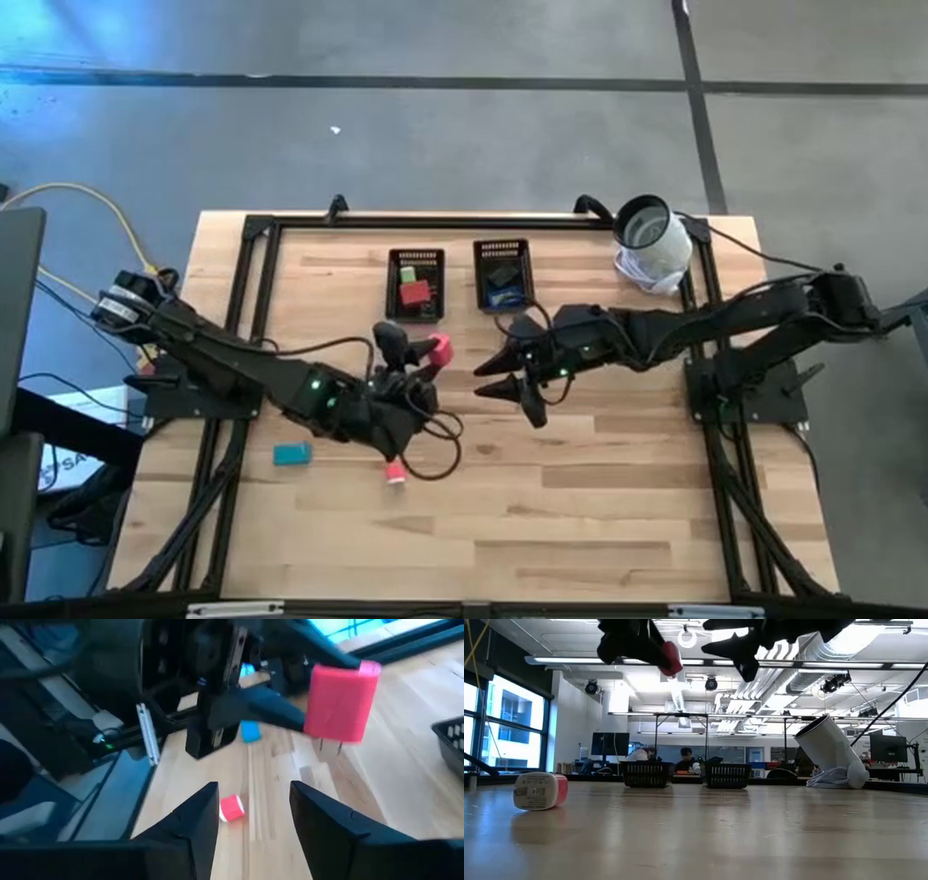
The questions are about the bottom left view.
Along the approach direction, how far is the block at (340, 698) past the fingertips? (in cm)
2.7
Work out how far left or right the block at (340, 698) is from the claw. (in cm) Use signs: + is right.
+4.3
